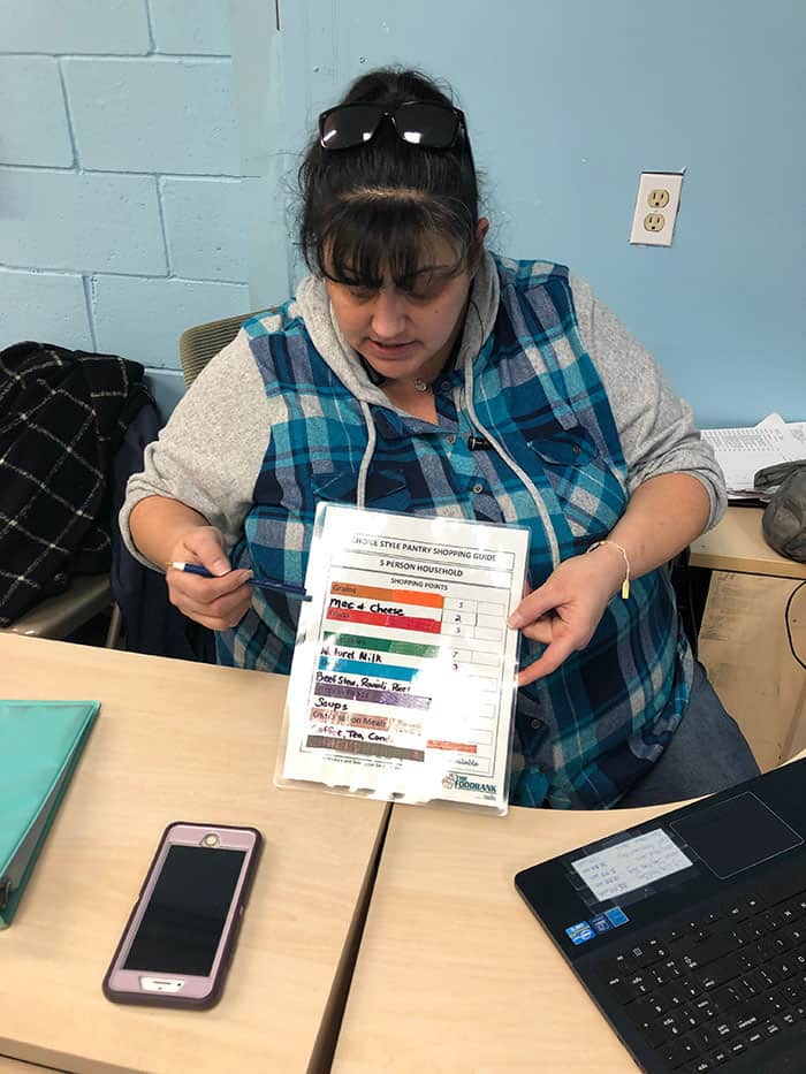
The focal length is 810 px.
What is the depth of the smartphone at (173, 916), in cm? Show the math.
Opposite edges: (209, 824), (157, 1007)
Physical size parallel to the image plane ≈ 15.7 cm
Size in pixels = √((209 − 157)² + (1007 − 824)²) = 190 px
Distance from the camera = focal length × physical size / size in pixels = 810 × 15.7 / 190 = 66.9 cm
